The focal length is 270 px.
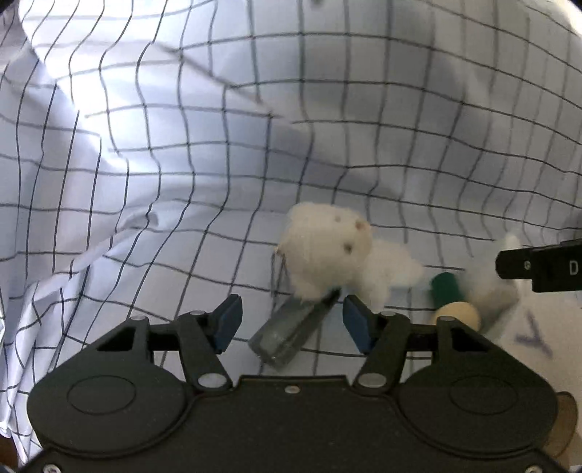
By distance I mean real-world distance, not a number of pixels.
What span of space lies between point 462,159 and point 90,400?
29.8cm

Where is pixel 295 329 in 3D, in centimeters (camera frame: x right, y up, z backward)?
(0.1, -5.6, -15.8)

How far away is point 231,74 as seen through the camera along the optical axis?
17.4cm

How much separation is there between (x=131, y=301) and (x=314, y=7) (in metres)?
0.256

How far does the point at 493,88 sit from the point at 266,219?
0.797ft

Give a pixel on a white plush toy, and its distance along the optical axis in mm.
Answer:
(327, 251), 155 mm

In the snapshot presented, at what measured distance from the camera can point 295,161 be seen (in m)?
0.232

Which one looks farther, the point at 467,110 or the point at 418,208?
the point at 418,208

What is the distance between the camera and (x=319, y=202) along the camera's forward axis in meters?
0.257

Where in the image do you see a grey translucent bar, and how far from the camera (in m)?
(291, 337), 0.155 m

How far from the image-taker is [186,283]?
0.195m

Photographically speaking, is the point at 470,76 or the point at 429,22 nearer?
the point at 429,22

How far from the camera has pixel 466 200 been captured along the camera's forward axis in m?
0.250

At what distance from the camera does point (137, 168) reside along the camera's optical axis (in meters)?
0.222

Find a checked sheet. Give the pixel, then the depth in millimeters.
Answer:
(181,146), 210 millimeters

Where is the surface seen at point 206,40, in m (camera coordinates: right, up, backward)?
(-0.066, 0.148, -0.156)

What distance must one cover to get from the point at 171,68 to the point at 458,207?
30.2 cm

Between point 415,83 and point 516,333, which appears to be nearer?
point 516,333

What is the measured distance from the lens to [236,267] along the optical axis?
0.208 meters

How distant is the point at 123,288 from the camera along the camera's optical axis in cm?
18.3
